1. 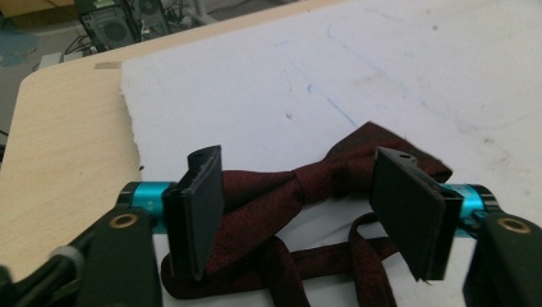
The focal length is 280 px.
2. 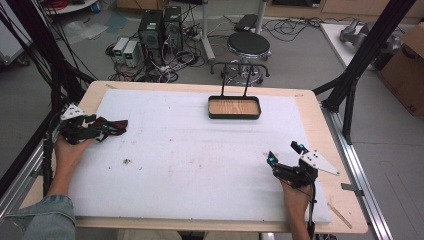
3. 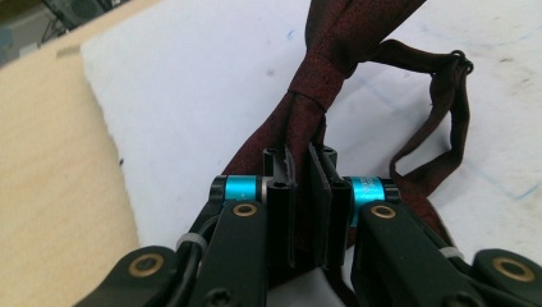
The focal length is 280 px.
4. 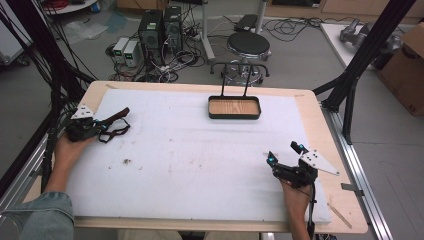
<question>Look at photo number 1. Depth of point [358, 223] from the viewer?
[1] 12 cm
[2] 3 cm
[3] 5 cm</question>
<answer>1</answer>
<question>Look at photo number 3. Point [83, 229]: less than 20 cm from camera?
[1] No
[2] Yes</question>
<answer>2</answer>
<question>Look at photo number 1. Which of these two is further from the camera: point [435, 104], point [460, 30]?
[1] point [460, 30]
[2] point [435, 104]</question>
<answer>1</answer>
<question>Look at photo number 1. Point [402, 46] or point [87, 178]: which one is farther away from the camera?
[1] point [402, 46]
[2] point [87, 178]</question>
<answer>1</answer>
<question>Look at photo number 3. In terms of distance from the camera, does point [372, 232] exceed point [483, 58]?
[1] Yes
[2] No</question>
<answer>2</answer>
